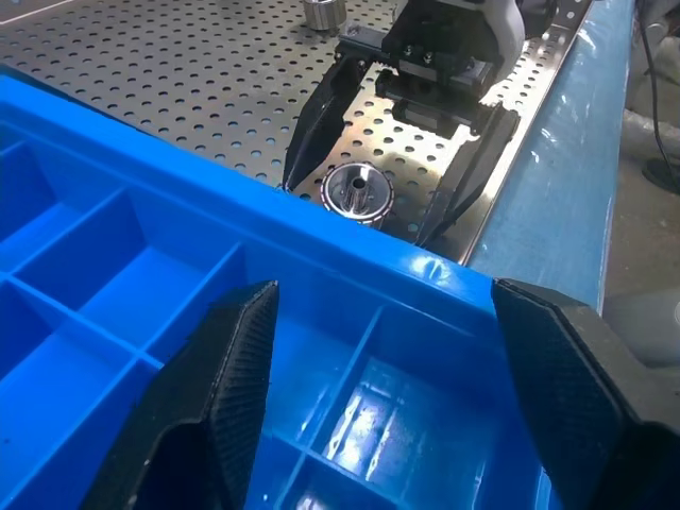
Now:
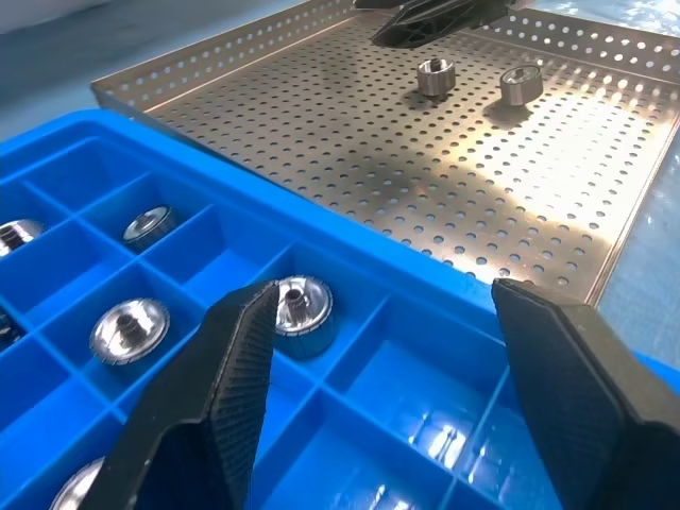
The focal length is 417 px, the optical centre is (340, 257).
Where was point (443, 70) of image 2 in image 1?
[330, 1]
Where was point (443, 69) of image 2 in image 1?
[330, 1]
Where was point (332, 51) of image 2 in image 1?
out of view
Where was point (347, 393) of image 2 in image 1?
hidden
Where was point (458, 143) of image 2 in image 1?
hidden
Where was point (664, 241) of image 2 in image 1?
[550, 178]
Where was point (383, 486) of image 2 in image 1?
hidden
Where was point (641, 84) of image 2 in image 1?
hidden
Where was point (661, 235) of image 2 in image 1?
[547, 172]
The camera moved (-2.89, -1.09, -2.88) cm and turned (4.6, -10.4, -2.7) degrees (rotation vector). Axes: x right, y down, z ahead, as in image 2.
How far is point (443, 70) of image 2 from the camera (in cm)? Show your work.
Same point in image 1: (330, 1)
Lens distortion: small
Corrected for the turn = (330, 1) rotated by (-4.6, 10.4, 2.7) degrees = (416, 43)
Parallax in x = 416 - 443 = -27 px
Pixels from centre = 416 - 340 = 76 px
Depth = (focal length × move right - pixels from centre × move ahead) / parallax = (417 × (-2.89) - 76 × (-2.88)) / (-27) = (-1205.13 - (-218.88)) / (-27) = -986.25 / (-27) = 36.5 cm
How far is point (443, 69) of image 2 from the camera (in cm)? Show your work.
Same point in image 1: (330, 1)
Lens distortion: small
Corrected for the turn = (330, 1) rotated by (-4.6, 10.4, 2.7) degrees = (416, 43)
Parallax in x = 416 - 443 = -27 px
Pixels from centre = 416 - 340 = 76 px
Depth = (focal length × move right - pixels from centre × move ahead) / parallax = (417 × (-2.89) - 76 × (-2.88)) / (-27) = (-1205.13 - (-218.88)) / (-27) = -986.25 / (-27) = 36.5 cm
